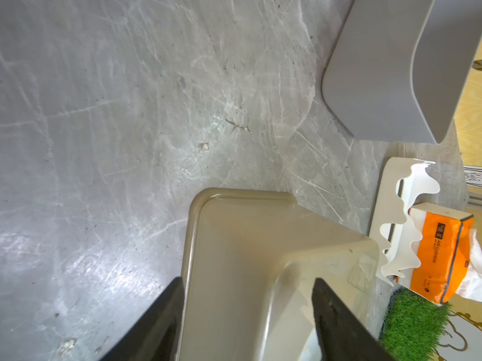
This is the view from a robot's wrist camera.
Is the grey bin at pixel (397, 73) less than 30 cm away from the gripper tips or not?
yes
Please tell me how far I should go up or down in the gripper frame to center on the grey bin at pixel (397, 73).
up 8.4 cm
